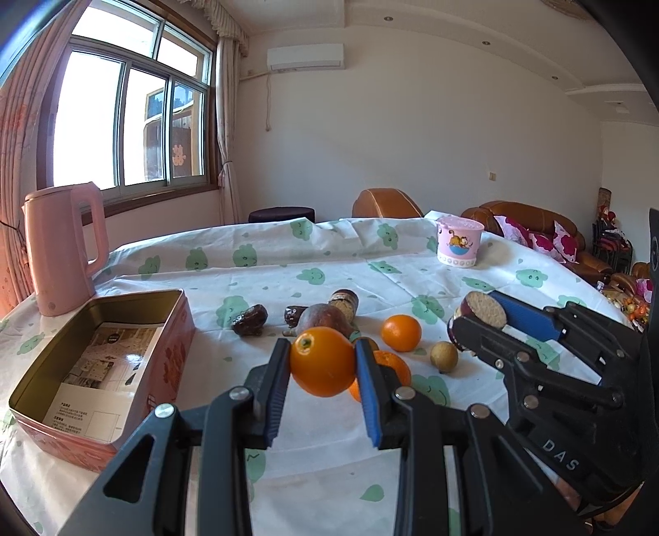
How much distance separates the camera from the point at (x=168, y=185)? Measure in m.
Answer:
Around 1.538 m.
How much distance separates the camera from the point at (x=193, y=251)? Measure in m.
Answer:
Around 0.420 m.
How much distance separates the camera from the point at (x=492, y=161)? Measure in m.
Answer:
Around 2.146 m.
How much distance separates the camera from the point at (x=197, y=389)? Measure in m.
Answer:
Around 0.179 m.
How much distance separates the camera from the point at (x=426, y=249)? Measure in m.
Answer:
Around 0.514 m.
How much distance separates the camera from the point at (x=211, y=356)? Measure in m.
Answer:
Around 0.219 m.
